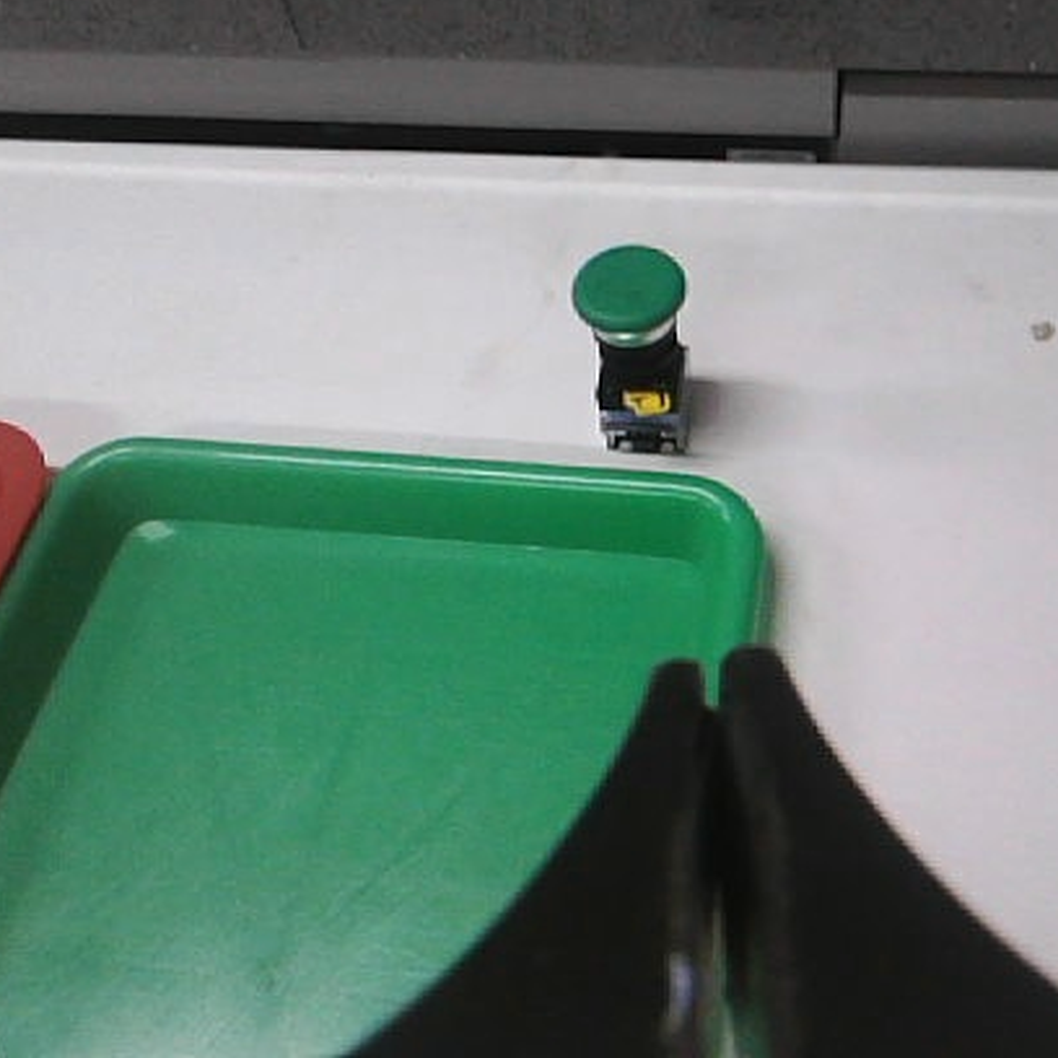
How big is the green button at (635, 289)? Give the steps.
True size: about 3.7 cm
Endpoints: (574, 289), (685, 289)
Size in the image = 685 - 574 = 111 px
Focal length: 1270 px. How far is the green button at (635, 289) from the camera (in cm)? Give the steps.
Distance from the camera = focal length * true size / size in the image = 1270 * 3.7 / 111 = 42.3 cm
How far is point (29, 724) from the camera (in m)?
0.419
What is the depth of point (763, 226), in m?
0.545
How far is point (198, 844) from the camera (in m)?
0.393
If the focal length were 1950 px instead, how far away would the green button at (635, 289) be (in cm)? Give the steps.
Distance from the camera = focal length * true size / size in the image = 1950 * 3.7 / 111 = 65.0 cm
